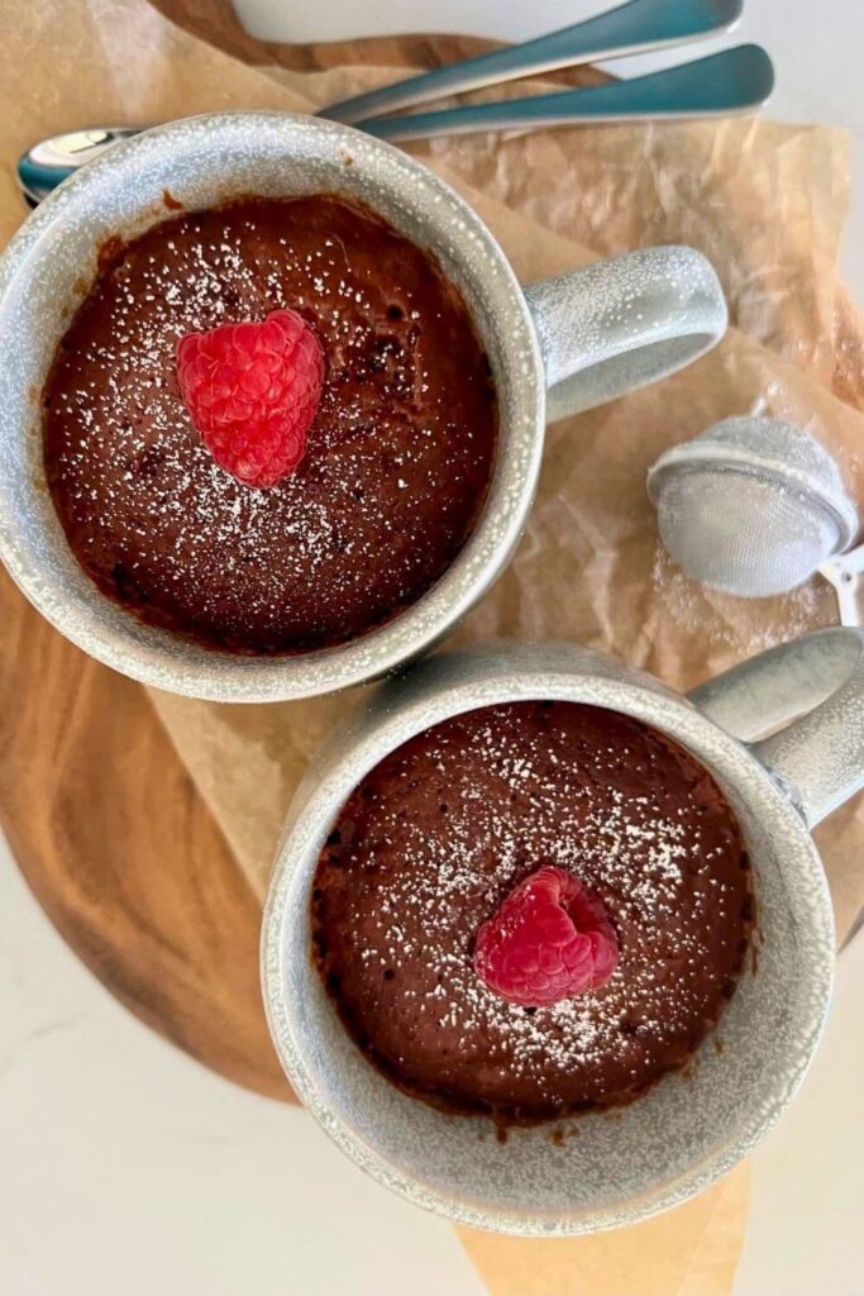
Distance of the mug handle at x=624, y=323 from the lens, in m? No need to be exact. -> About 0.28 metres.
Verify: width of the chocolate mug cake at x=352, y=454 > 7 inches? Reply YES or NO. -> NO.
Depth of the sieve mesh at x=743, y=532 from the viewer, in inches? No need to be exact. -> Roughly 13 inches.
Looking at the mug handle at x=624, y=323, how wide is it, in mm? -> Best guess: 22 millimetres.
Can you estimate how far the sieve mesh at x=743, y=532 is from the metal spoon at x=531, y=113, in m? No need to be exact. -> Best guess: 0.09 metres.
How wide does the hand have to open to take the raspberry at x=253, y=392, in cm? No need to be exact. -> Close to 2 centimetres.
